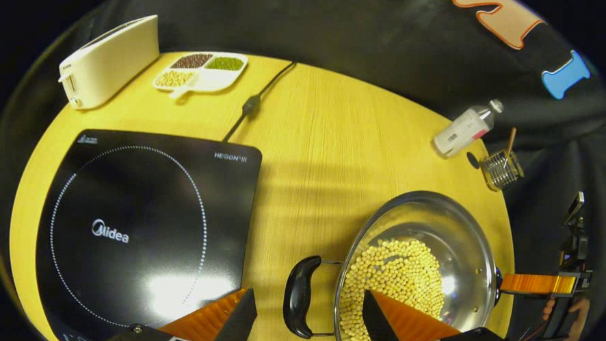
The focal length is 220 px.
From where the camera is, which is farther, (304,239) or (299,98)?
(299,98)

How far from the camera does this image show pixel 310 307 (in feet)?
0.66

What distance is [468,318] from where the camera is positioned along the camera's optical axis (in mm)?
181

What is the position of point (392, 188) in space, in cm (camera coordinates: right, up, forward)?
(14.2, -2.9, 32.4)

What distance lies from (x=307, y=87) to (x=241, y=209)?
0.32m

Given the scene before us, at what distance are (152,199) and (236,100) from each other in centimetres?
23.0

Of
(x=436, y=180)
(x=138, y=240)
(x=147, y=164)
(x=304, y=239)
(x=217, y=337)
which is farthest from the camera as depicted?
(x=436, y=180)

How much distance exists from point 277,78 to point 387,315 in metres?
0.44

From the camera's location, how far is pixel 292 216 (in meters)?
0.26

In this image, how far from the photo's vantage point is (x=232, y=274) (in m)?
0.15

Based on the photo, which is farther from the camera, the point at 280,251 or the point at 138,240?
the point at 280,251

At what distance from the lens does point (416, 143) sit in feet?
1.34

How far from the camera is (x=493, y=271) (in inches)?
7.88

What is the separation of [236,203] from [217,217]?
2.4 centimetres

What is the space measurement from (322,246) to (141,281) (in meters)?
0.21

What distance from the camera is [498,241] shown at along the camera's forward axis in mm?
346

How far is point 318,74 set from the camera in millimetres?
447

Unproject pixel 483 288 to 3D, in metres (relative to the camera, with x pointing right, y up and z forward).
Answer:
(0.280, -0.189, 0.198)

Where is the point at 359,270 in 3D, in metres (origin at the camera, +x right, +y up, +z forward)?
(0.068, -0.134, 0.230)

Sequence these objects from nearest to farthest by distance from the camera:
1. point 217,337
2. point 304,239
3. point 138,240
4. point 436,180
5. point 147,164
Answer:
point 217,337
point 138,240
point 147,164
point 304,239
point 436,180

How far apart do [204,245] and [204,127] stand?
198 mm

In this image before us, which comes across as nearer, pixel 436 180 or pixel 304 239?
pixel 304 239

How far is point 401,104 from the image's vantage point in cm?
48.2
